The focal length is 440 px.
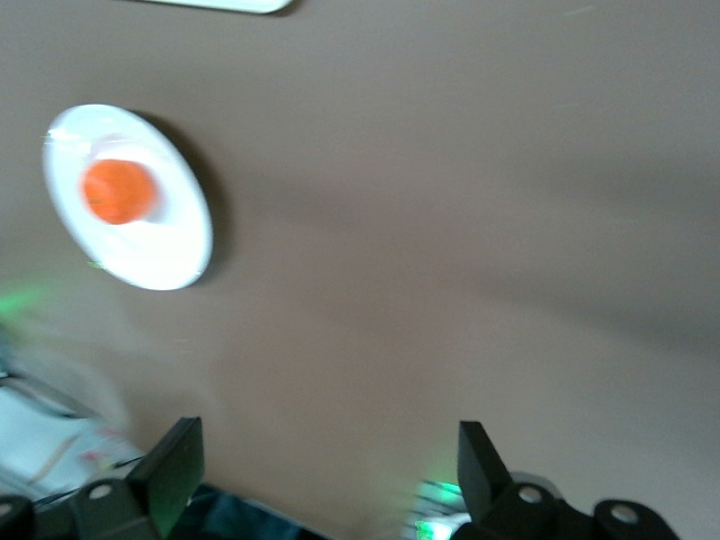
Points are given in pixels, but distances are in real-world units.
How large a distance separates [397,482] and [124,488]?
570mm

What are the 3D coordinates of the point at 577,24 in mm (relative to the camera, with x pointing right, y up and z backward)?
(153, 176, -306)

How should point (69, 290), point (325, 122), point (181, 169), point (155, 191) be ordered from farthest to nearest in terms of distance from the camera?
point (69, 290) → point (155, 191) → point (181, 169) → point (325, 122)

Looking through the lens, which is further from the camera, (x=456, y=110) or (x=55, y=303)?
(x=55, y=303)

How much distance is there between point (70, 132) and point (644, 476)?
2.434ft

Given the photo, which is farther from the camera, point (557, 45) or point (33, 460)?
point (33, 460)

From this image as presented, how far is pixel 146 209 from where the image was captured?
1.643 feet

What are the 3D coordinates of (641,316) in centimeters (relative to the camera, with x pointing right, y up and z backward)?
(24.9, -4.0, -38.6)

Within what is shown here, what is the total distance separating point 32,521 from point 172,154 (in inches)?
15.92

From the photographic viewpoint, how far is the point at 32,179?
589 millimetres

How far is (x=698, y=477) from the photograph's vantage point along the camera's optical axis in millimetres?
440

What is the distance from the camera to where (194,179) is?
491mm

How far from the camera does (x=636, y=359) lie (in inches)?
15.99

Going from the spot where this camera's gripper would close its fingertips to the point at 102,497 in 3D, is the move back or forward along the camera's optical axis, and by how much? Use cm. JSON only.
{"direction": "back", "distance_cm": 6.1}

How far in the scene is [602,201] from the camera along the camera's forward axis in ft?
1.163

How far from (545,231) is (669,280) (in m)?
0.109

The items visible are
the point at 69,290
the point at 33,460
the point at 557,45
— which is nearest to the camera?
the point at 557,45

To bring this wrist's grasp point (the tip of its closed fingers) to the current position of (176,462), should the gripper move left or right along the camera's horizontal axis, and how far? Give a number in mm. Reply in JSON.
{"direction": "left", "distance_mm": 44}

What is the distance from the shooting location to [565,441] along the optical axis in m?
0.478

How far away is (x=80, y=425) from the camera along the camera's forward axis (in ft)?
2.797

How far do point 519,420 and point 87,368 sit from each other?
72.9 centimetres

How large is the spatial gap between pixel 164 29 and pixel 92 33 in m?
0.094

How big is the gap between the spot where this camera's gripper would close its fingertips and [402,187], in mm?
286

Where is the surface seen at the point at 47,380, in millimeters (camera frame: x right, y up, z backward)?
(-624, -216, -854)

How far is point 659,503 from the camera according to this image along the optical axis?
47.1cm

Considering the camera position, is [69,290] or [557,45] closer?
[557,45]

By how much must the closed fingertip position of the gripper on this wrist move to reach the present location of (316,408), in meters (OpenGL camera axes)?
(-0.053, -0.130, -0.438)
